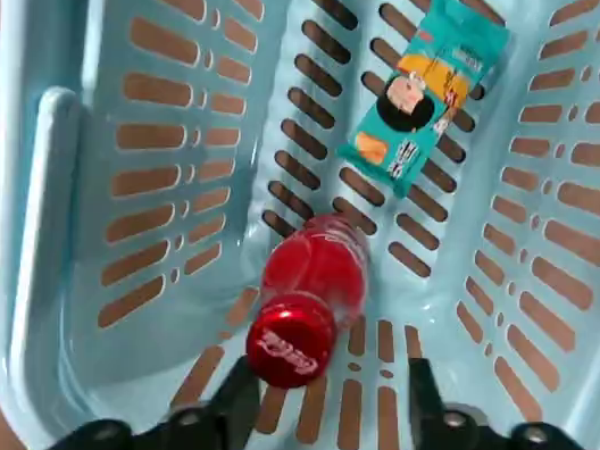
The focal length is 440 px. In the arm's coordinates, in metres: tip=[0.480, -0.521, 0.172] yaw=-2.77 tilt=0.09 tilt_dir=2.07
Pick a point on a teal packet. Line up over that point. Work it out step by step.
Teal packet: at (453, 48)
Going straight down, the gripper lands at: (340, 332)
Offset right in the picture ~ 0.066 m
Offset up in the picture ~ 0.135 m
Picture right, in the arm's axes = (cos(yaw), sin(yaw)) = (cos(-2.77), sin(-2.77)) = (-0.932, -0.363)
Picture up, in the arm's axes = (-sin(yaw), cos(yaw)) = (0.363, -0.932)
Move = offset right * picture right + offset up * picture up = 0.066 * (-0.932, -0.363) + 0.135 * (0.363, -0.932) = (-0.013, -0.150) m
Goal = tip + move = (0.480, -0.521) + (-0.013, -0.150) = (0.467, -0.671) m
Length of the move = sqrt((-0.013)**2 + (-0.150)**2) = 0.151 m
Lined up before moving (within 0.02 m)? 0.151 >= 0.02, so no
